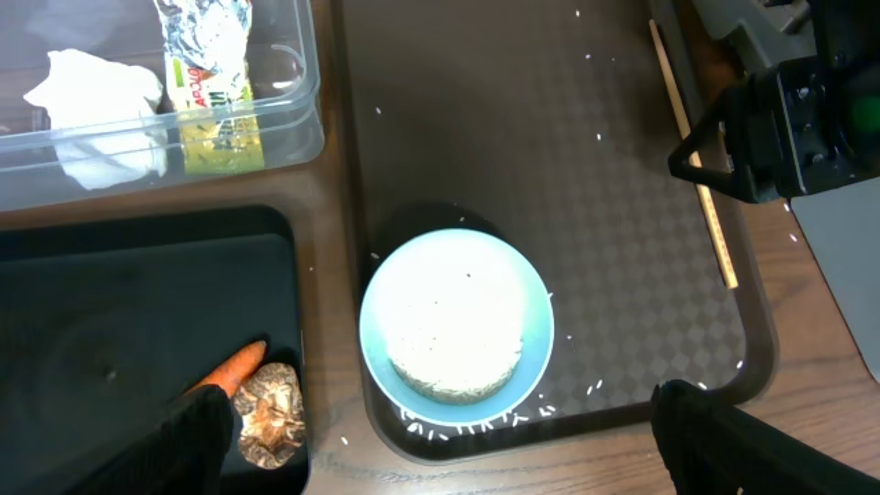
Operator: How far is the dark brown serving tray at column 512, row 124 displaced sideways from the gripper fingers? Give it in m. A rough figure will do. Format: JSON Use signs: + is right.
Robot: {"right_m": 0.06}
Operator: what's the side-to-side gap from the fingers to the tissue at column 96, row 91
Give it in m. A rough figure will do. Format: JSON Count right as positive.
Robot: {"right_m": -0.25}
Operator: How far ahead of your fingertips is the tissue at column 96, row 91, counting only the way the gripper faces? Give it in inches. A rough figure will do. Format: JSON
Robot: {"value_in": 10}
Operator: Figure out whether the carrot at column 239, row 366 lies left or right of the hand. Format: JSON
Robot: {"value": "left"}
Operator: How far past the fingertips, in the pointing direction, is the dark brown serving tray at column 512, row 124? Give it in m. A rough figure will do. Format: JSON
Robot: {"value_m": 0.29}
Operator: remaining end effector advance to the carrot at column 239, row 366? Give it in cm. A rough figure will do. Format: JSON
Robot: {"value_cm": 15}
